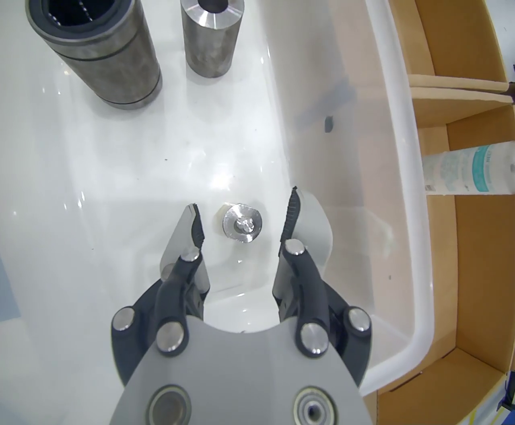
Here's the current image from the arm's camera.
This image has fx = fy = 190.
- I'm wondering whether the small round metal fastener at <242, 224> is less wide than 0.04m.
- yes
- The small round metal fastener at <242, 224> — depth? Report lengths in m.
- approximately 0.118m
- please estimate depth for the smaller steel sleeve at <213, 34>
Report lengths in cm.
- approximately 11.2cm
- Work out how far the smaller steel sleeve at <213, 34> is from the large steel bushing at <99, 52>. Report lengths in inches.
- approximately 2.5in
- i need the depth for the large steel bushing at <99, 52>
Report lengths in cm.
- approximately 8.6cm
